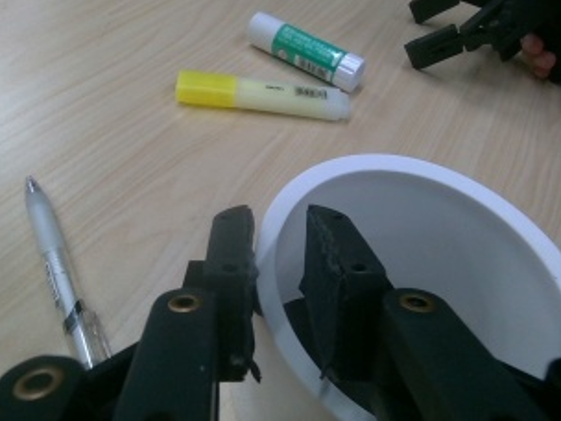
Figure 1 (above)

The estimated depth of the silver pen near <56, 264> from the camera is 17.9 centimeters.
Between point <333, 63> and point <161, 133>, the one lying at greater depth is point <333, 63>.
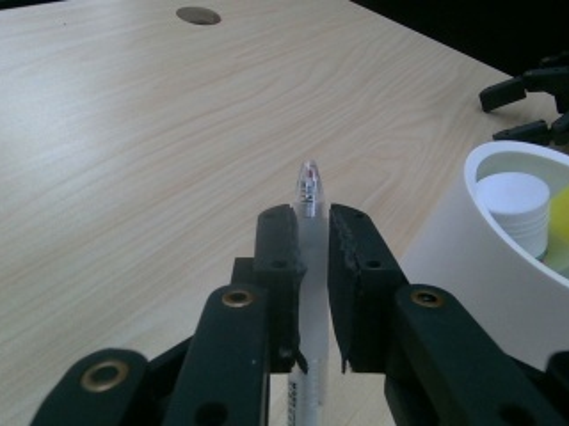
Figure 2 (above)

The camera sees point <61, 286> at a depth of 18.6 centimeters.
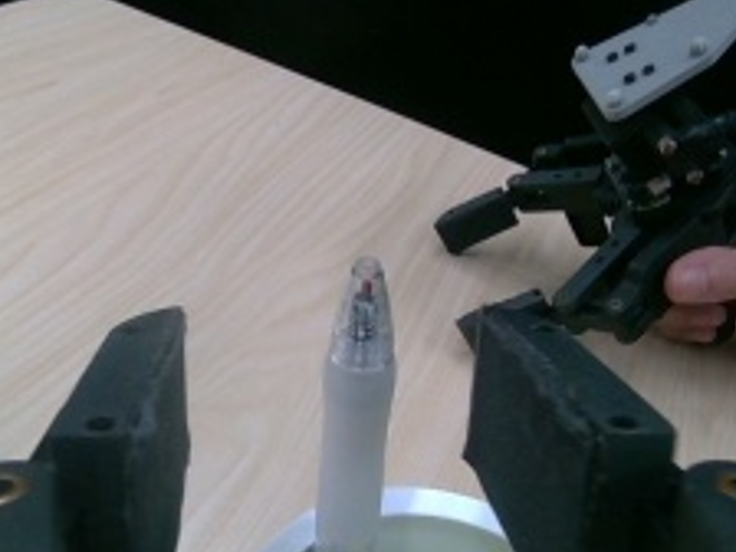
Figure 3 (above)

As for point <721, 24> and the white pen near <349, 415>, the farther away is point <721, 24>.
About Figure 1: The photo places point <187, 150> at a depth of 25.0 centimeters.
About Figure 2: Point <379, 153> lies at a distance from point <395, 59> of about 19.9 centimeters.
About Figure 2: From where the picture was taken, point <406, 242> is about 25.6 centimeters away.
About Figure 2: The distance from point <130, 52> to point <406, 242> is 28.8 centimeters.
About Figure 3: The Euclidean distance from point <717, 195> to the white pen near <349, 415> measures 25.0 centimeters.
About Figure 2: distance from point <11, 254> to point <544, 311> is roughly 23.4 centimeters
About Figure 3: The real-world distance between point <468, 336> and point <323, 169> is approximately 16.1 centimeters.
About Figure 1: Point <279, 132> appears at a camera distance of 27.6 centimeters.
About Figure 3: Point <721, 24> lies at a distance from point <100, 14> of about 43.2 centimeters.
